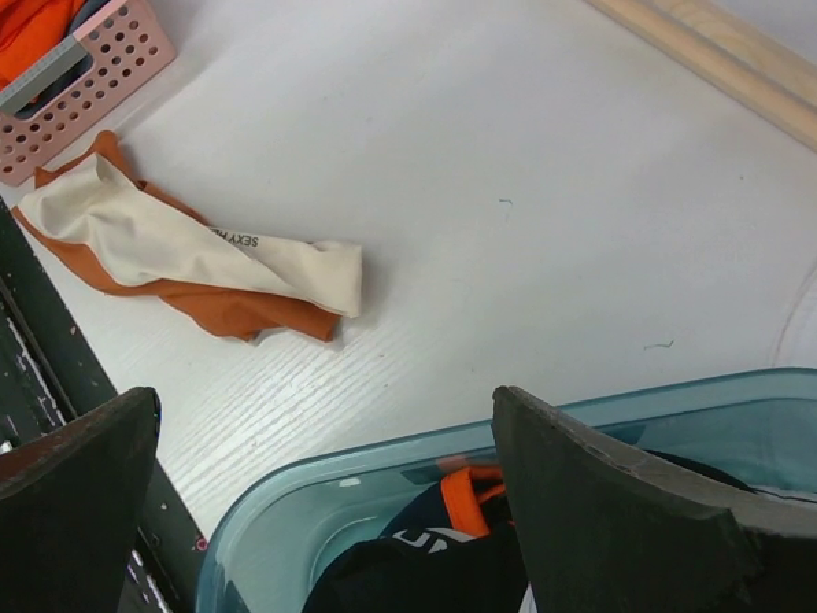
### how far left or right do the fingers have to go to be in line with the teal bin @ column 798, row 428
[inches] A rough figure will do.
Right: 9 in

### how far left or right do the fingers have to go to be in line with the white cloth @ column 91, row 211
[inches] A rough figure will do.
Left: 7 in

